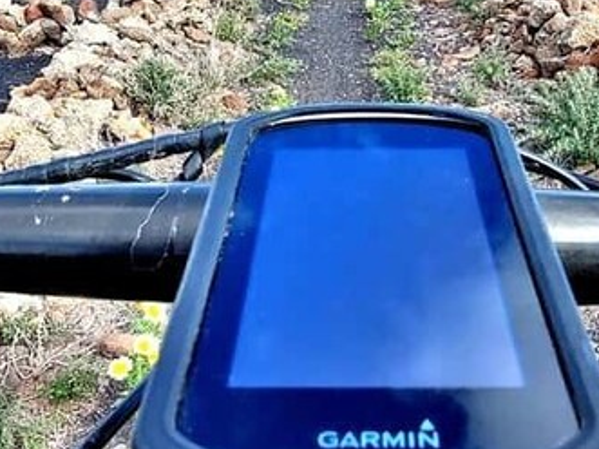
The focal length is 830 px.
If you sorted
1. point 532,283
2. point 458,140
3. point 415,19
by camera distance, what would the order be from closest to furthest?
point 532,283, point 458,140, point 415,19

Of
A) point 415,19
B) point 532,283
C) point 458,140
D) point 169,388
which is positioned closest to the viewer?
point 169,388

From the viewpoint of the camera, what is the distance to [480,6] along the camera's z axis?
741 centimetres

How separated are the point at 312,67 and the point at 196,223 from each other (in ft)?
20.2

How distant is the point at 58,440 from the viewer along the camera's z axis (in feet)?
9.46

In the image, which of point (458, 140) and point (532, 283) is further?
point (458, 140)

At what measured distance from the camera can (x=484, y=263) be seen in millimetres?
537

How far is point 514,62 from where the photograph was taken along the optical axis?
20.2ft

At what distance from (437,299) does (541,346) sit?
77 millimetres

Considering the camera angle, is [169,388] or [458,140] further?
[458,140]

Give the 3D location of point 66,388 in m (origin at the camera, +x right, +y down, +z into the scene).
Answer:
(-0.80, 0.56, 3.04)

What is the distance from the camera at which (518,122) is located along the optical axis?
5.15 metres

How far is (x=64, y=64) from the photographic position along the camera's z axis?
551 cm

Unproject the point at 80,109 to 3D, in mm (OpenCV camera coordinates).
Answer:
(-1249, -674, 4894)

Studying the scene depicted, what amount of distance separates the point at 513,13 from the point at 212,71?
270cm

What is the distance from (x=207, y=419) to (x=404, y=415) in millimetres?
99

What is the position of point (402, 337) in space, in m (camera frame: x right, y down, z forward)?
(0.06, 0.07, 0.49)

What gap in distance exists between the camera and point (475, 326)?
1.60 feet

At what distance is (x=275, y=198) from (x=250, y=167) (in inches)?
2.0

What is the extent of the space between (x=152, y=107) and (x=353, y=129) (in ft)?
15.9

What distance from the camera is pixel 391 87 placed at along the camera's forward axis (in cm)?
573

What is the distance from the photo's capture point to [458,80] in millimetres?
5965
